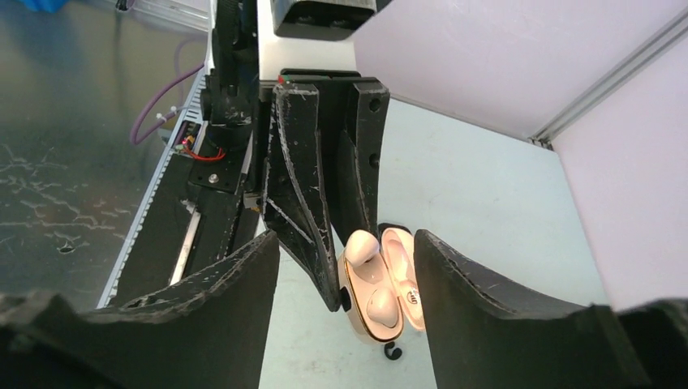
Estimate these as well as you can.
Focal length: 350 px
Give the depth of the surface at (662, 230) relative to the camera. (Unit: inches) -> approx. 25.2 inches
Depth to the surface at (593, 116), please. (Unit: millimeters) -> approx. 835 millimeters
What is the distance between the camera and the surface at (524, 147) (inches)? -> approx. 34.2 inches
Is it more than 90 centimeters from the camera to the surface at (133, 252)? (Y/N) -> N
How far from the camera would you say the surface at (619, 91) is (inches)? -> approx. 30.9 inches
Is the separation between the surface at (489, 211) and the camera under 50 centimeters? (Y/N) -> N
